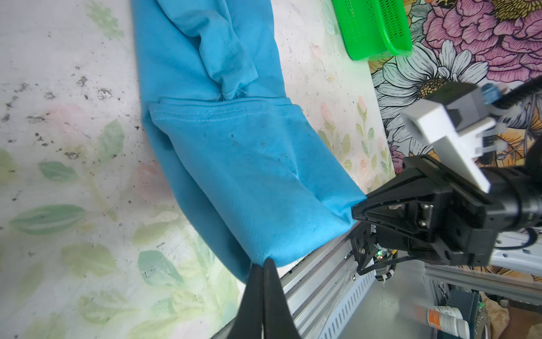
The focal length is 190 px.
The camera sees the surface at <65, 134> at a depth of 0.15 m.
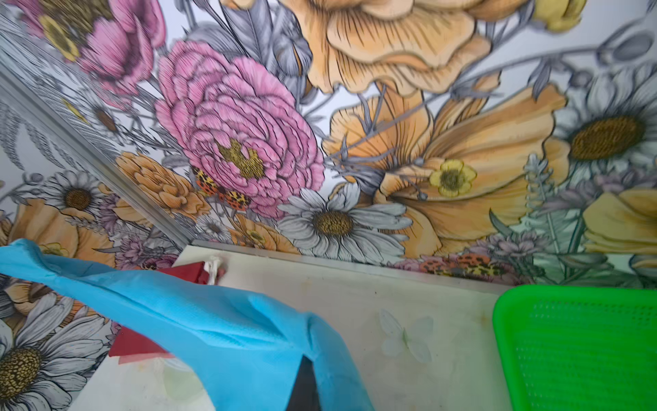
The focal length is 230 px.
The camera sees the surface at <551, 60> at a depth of 0.21 m.
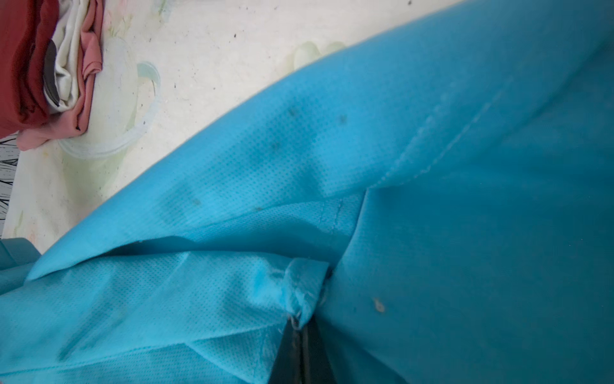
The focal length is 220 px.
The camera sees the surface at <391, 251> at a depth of 0.09 m.
